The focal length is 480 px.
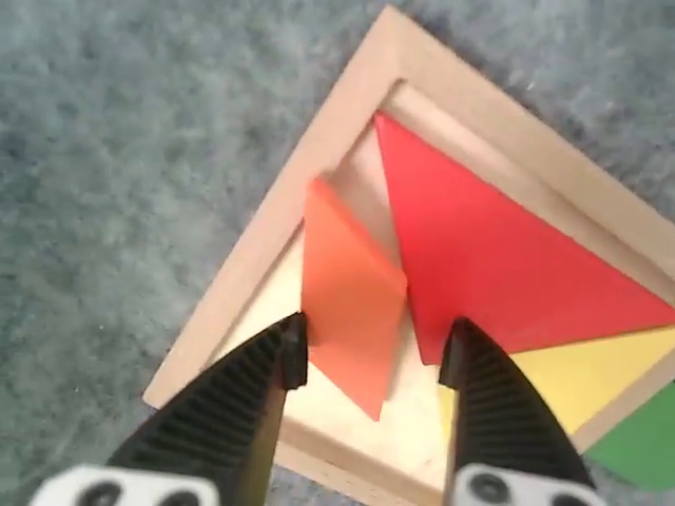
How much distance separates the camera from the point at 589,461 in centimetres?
15.8

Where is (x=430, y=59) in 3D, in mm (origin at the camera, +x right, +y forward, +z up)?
(20, 100, 39)

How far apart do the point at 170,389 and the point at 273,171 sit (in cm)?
7.0

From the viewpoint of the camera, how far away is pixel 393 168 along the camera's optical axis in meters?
0.11

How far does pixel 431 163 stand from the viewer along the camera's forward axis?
0.11 metres

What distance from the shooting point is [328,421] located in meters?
0.15

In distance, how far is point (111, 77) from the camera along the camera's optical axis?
110 millimetres

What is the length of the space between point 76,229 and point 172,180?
0.03 metres

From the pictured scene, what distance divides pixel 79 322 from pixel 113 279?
1.9 centimetres

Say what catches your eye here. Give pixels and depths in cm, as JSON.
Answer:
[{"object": "large red triangle", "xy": [496, 265], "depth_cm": 11.8}, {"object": "square wooden tray", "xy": [265, 242], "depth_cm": 12.0}, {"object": "orange parallelogram", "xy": [348, 286], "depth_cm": 11.6}]

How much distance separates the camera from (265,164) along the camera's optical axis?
118mm

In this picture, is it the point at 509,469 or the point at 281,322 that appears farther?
the point at 281,322

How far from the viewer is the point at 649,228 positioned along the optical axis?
0.371ft

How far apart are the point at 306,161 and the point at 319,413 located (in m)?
0.08

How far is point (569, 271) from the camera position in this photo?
4.65 inches

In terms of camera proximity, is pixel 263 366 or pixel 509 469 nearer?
pixel 509 469

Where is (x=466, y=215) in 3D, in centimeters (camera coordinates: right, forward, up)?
(3.2, 11.3, 0.7)

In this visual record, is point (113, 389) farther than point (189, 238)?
Yes
